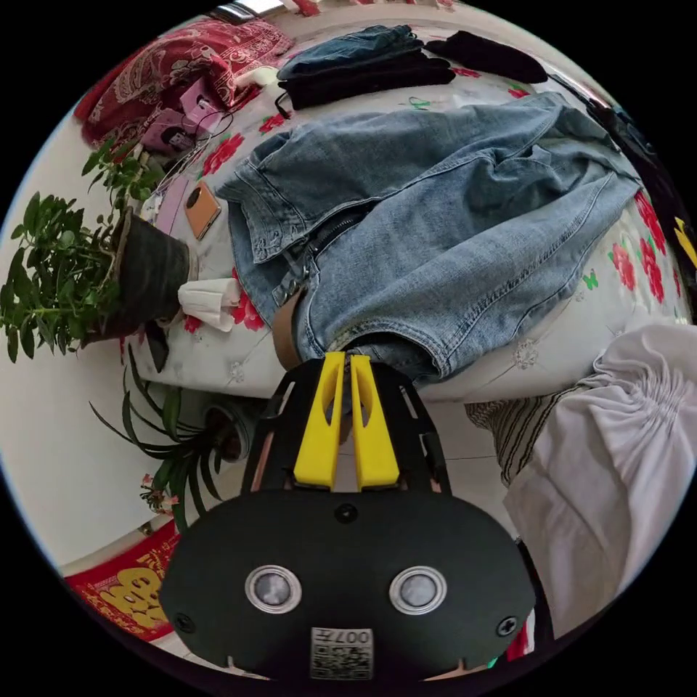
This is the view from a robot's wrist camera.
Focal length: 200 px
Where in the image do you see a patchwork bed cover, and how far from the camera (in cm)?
not in the image
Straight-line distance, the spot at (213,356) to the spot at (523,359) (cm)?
48.7 centimeters
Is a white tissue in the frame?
yes
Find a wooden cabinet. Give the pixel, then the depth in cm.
not in frame
